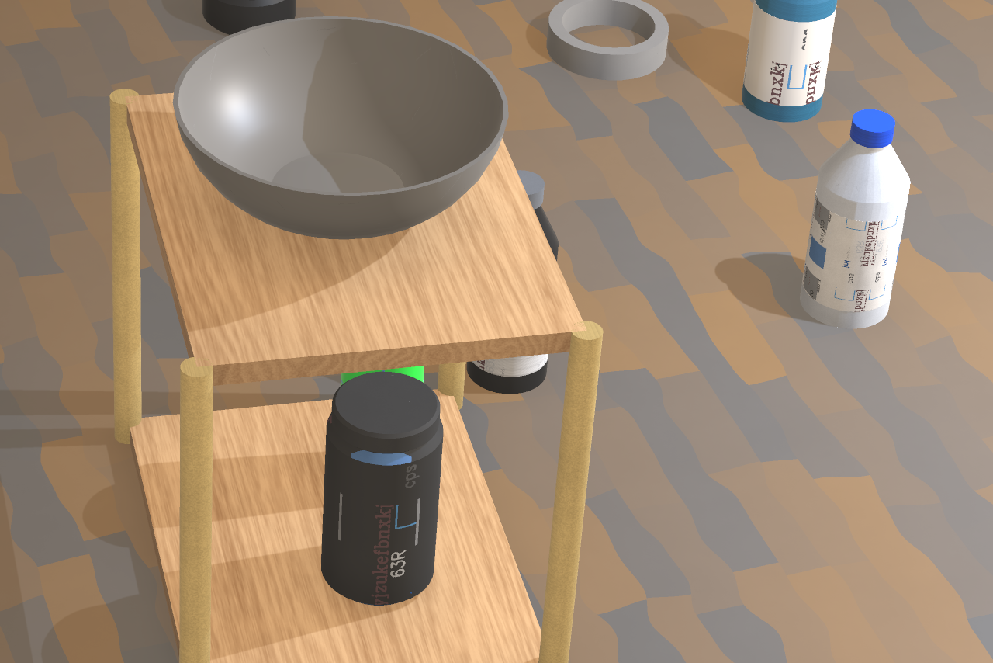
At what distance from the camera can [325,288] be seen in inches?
67.48

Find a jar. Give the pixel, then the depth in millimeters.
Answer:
[382,488], 1816 millimeters

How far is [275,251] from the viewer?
1.740 m

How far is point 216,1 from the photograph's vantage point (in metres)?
2.430

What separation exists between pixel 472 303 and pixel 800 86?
0.731 m

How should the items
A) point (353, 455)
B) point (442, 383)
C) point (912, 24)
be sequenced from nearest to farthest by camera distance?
point (353, 455), point (442, 383), point (912, 24)

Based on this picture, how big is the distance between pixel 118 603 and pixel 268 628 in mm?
101

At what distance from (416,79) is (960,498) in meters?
0.487

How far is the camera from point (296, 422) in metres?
2.022

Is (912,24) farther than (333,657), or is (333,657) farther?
(912,24)

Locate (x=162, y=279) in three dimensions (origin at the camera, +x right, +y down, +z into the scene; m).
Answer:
(-0.240, -0.038, 2.168)

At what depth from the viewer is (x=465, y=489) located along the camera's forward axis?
1976 mm

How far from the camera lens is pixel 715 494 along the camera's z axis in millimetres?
2012

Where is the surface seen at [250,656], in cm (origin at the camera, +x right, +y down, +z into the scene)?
(-14.9, 19.7, 183.5)

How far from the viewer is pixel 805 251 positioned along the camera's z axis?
2248 mm

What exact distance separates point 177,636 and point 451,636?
0.553ft

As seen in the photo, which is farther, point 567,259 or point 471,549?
point 567,259

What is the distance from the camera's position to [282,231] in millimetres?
1757
